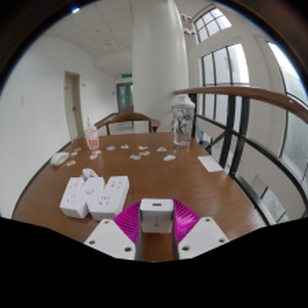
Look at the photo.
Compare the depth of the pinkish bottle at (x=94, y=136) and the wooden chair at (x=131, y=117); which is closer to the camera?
Closer: the pinkish bottle
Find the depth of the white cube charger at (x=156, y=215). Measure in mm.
Its depth is about 134 mm.
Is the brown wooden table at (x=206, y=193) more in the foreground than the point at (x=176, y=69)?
yep
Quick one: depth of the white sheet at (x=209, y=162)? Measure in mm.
Roughly 376 mm.
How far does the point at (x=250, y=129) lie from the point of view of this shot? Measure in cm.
Approximately 263.5 cm.
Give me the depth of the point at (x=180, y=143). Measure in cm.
About 47.3 cm.
